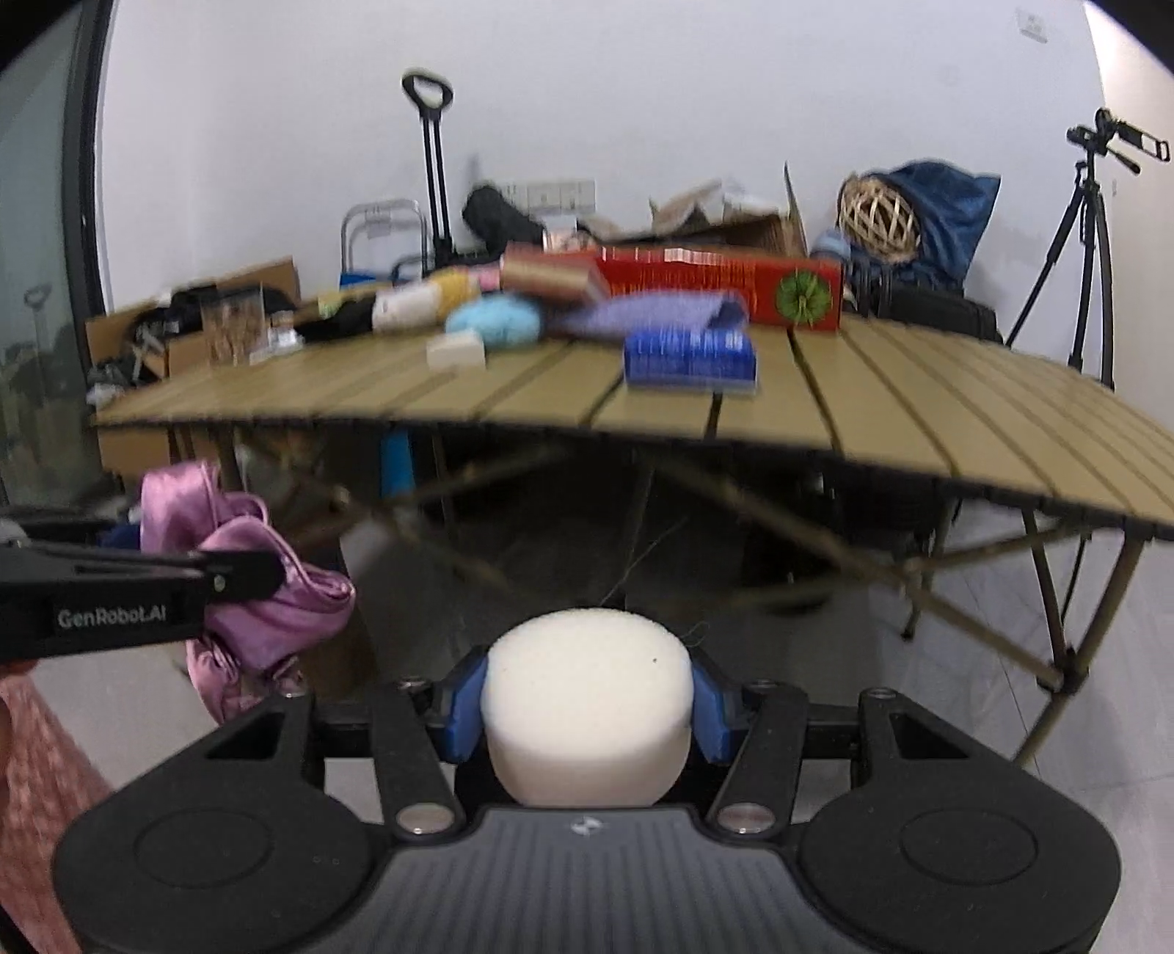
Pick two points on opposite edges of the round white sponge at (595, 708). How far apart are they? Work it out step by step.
Physical size ≈ 4.6 cm
Endpoints: (482, 708), (690, 708)
Apparent size = 690 - 482 = 208 px
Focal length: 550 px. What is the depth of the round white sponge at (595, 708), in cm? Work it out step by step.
Distance = focal length · physical size / apparent size = 550 · 4.6 / 208 = 12.2 cm
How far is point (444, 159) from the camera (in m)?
1.19
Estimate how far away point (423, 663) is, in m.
0.81
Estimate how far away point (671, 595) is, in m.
0.95
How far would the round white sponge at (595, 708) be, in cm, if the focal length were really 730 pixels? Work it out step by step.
Distance = focal length · physical size / apparent size = 730 · 4.6 / 208 = 16.1 cm
